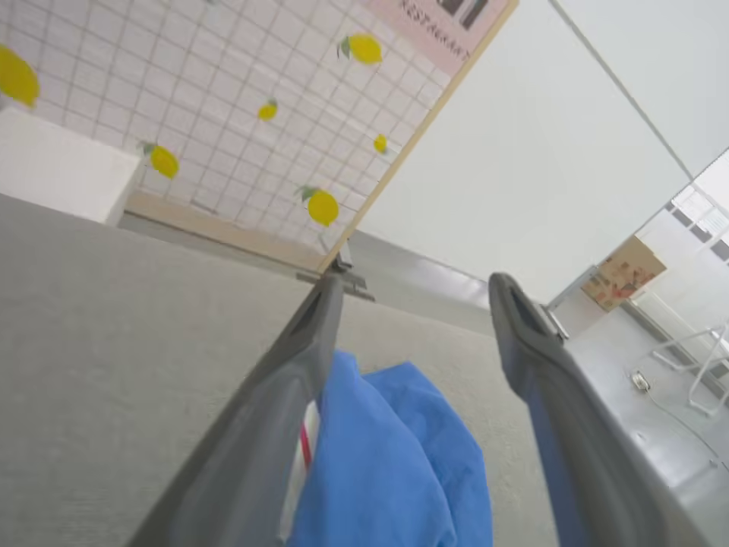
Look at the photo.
Can you tell if the garment located at <386, 464> is closer to the camera than pixel <708, 253>? Write 1 for yes and 0 for no. 1
How far from the camera would you say pixel <386, 420> is? Roughly is fine. Reply in plain English. It's 27 centimeters away.
For pixel <454, 296> and pixel <604, 351>, whose distance to the camera is larger? Reply in plain English. pixel <604, 351>
How far does pixel <579, 98> lie from the point of view of this shot? Roughly is fine. Reply in plain English. I'd say 103 centimeters.
Is pixel <566, 110> more remote from the camera than pixel <291, 358>? Write 1 for yes and 0 for no. 1
Estimate the distance that separates pixel <291, 358> and the garment located at <386, 464>. Roughly is fine. Reply in plain English. Best guess: 20 centimeters.
If you stretched a string from pixel <708, 253> straight to pixel <386, 420>, how long would it be? Roughly is fine. Reply in plain English. Around 418 centimeters.
